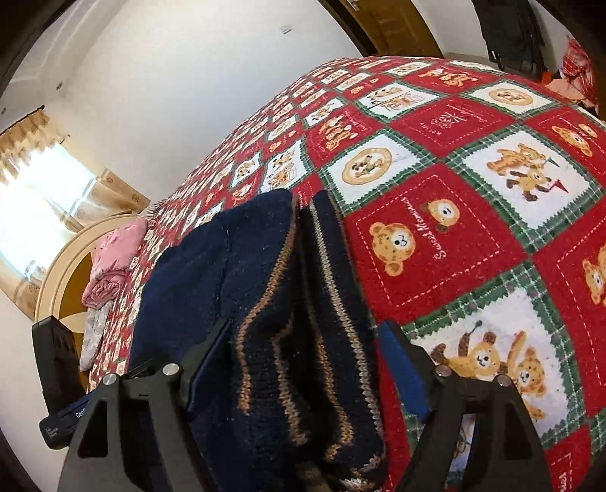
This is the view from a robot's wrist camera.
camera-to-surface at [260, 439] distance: 3 in
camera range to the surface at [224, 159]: 27 in
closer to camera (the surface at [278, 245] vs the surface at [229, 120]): the surface at [278, 245]
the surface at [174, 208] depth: 35 in
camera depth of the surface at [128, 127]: 57 in
